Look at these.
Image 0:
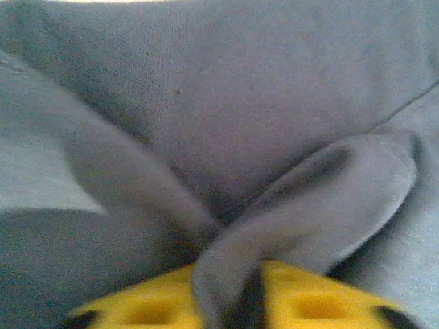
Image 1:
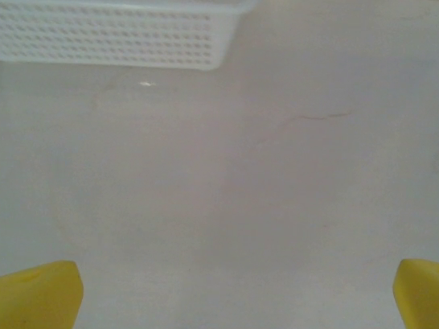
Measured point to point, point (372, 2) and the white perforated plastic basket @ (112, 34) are 42cm apart.
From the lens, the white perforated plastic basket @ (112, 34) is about 32cm away.
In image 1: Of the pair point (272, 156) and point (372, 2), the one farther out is point (372, 2).
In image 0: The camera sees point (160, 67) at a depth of 10cm.
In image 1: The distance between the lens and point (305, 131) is 34cm.
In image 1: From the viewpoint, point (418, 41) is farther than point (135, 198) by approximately 15cm.
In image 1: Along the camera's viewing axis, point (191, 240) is 27cm out.
